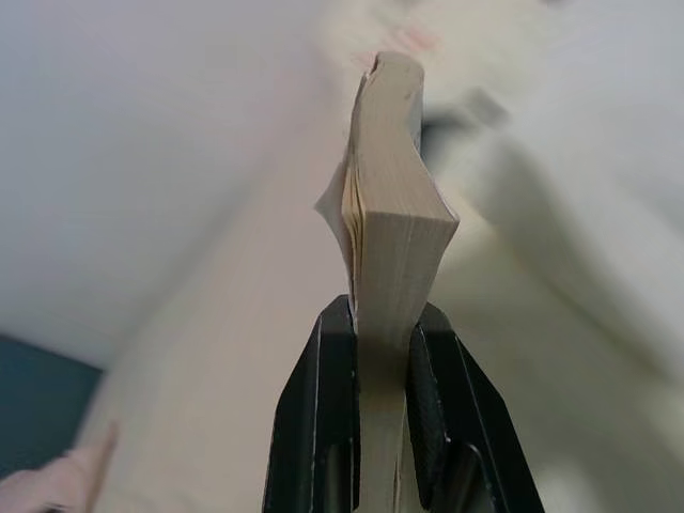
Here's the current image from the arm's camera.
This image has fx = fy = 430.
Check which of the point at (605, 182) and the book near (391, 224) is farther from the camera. The point at (605, 182)
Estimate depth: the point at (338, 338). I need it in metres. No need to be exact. 0.08 m
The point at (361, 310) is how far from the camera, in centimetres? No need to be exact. 8 cm
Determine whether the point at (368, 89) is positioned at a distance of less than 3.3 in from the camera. No
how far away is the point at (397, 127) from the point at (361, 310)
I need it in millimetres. 52 mm
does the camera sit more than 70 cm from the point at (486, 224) No
